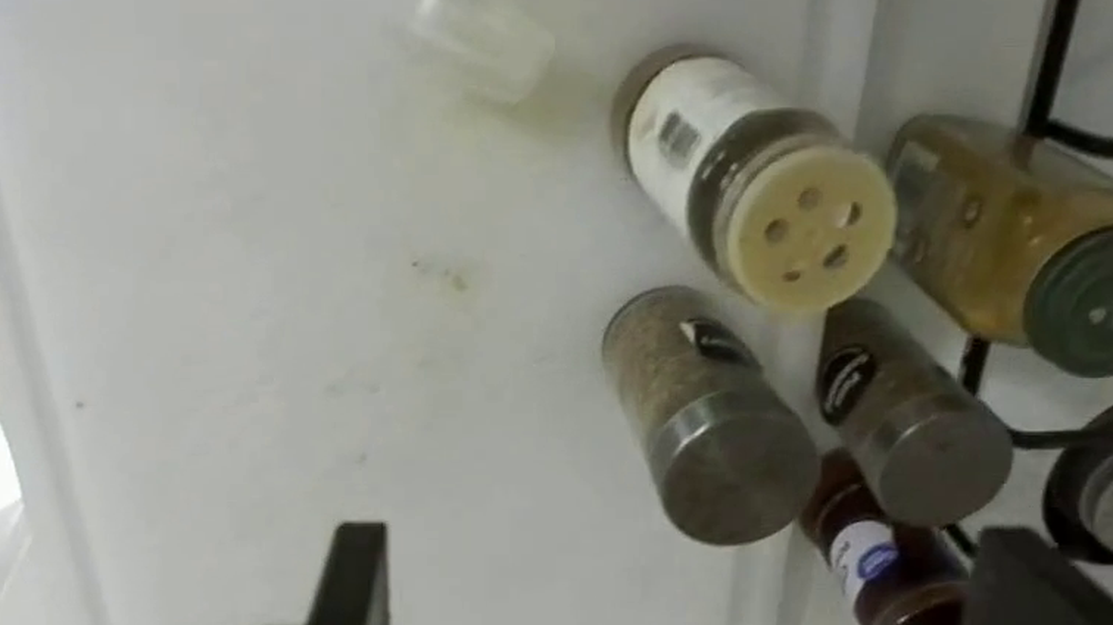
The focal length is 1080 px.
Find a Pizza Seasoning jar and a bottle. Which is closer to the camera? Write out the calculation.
Pizza Seasoning jar: pixel (773, 196), depth ≈ 23.8 cm
Bottle: pixel (1034, 247), depth ≈ 30.4 cm
Depths: 23.8 < 30.4
Answer: Pizza Seasoning jar
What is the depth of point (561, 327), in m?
0.366
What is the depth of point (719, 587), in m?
0.432
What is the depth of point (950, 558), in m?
0.394
